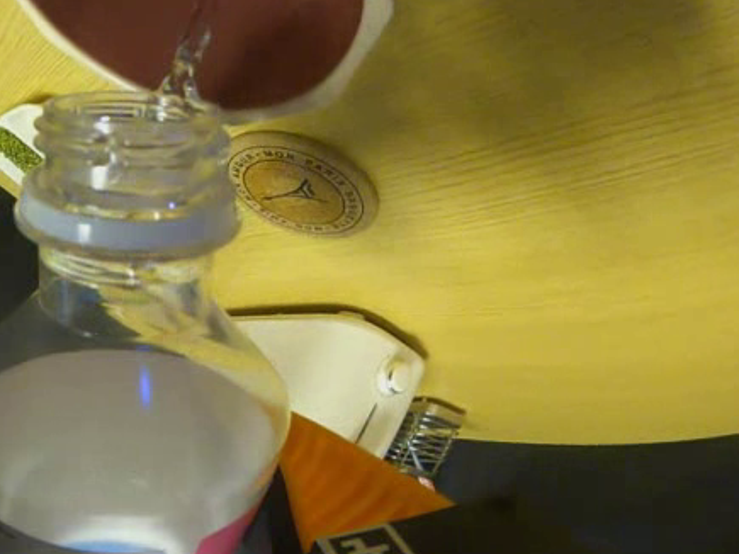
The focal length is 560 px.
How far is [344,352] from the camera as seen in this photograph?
15.83 inches

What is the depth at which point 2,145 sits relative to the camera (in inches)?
13.13

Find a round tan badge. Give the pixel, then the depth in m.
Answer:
[301, 184], 0.297 m

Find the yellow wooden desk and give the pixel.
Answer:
(636, 192)

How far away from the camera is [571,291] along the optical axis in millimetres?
333

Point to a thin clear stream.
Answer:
(189, 60)

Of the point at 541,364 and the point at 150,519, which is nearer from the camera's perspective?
the point at 150,519

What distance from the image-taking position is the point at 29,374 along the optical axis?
0.079 m

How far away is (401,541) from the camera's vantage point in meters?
0.085

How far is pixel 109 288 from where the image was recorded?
0.079 m

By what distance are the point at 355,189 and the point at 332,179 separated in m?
0.014

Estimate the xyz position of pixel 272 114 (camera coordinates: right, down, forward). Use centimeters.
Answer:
(-1.8, -3.7, 10.5)

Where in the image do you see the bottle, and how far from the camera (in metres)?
[119,396], 0.081 metres

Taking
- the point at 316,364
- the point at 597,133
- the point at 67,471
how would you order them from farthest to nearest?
the point at 316,364, the point at 597,133, the point at 67,471

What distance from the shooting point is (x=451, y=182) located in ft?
0.890

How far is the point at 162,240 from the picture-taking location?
0.252 feet

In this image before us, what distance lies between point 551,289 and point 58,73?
0.338 m

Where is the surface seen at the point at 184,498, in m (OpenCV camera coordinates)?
(-0.026, 0.043, 0.083)

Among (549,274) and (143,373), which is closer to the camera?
(143,373)

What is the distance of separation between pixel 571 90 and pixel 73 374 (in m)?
0.201

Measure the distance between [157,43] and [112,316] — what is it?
0.073 m
